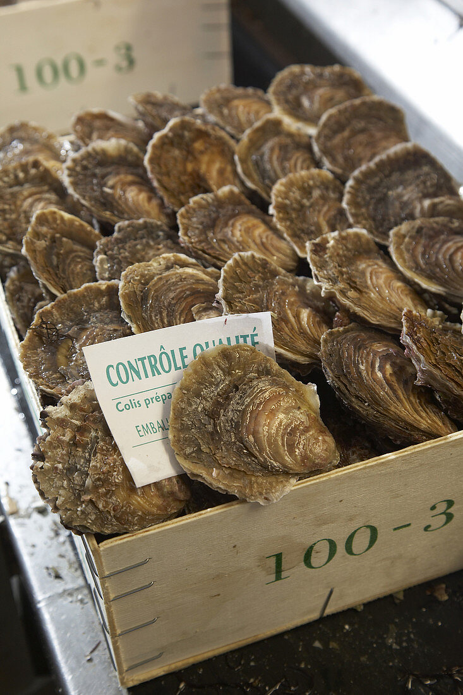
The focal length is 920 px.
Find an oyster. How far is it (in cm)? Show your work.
Pixel: (247, 425)
Edges: (180, 381), (320, 471)
Size in the image = √((320 − 180)² + (471 − 381)²) = 166 px
True size ≈ 7.6 cm
Depth = focal length × true size ÷ size in the image = 920 × 7.6 ÷ 166 = 42.1 cm
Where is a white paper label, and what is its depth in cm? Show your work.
Pixel: (154, 382)
Edges: (112, 435), (265, 311)
Size in the image = √((265 − 112)² + (435 − 311)²) = 197 px
True size ≈ 9.1 cm
Depth = focal length × true size ÷ size in the image = 920 × 9.1 ÷ 197 = 42.5 cm
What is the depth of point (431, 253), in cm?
51.7
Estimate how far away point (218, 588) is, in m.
0.46
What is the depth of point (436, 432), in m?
0.45
